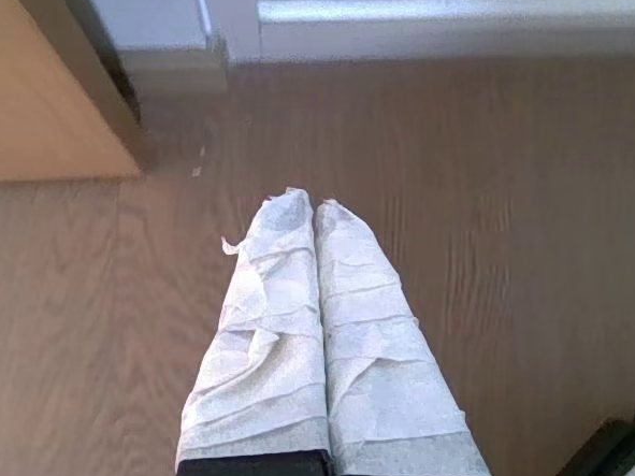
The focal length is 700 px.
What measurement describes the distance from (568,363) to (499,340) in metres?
0.071

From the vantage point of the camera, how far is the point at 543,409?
71.1cm

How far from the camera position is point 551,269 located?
0.739 meters

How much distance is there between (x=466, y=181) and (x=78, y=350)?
0.434m

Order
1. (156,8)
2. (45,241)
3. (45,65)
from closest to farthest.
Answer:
(45,65), (156,8), (45,241)

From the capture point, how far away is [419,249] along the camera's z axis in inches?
28.92

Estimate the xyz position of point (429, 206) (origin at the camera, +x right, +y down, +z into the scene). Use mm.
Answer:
(113, -32, 743)

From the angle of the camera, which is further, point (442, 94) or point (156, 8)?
point (442, 94)

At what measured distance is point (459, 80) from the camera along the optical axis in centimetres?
77.0

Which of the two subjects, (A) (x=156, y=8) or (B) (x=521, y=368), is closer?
(A) (x=156, y=8)

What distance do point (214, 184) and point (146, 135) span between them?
90mm

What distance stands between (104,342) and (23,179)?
0.609ft

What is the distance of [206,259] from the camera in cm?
71.5

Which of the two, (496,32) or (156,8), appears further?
(496,32)

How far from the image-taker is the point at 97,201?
71.5 centimetres

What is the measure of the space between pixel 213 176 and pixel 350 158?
145mm

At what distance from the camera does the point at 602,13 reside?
28.17 inches

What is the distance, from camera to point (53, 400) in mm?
673

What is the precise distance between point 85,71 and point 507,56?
1.556 feet

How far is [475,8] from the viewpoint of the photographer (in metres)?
0.708

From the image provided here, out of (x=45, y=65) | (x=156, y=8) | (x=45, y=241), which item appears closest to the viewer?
(x=45, y=65)

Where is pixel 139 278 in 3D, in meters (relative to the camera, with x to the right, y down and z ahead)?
(-0.183, 0.042, 0.703)

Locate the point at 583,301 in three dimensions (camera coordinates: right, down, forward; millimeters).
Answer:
(264, 64, 735)
